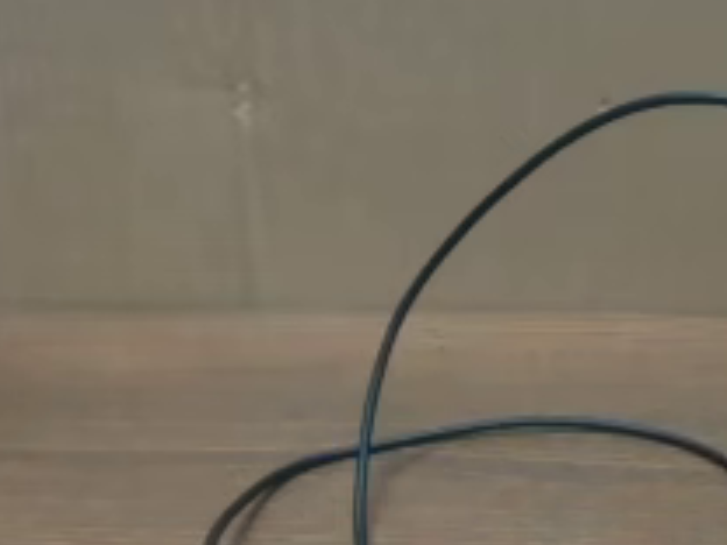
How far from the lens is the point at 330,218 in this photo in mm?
636

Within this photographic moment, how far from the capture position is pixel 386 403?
0.545m

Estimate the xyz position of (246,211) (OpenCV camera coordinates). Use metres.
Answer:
(-0.062, -0.033, 0.644)

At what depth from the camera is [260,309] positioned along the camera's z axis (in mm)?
661

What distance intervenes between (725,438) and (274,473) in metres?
0.200

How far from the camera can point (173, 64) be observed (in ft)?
2.042

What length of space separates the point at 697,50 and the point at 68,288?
377 mm

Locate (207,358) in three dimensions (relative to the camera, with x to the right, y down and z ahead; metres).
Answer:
(-0.079, 0.046, 0.605)

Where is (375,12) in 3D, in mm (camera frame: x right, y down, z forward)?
(8, -132, 593)

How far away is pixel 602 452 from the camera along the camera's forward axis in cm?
48.8

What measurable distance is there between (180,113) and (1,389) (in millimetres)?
172

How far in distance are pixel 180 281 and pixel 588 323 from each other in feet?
0.769

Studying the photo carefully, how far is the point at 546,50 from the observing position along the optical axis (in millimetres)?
583

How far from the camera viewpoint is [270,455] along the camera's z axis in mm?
506

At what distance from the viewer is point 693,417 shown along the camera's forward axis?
511 millimetres

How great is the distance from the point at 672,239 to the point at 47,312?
360mm

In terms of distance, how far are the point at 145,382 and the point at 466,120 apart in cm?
21.3

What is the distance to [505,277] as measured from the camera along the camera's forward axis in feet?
2.068
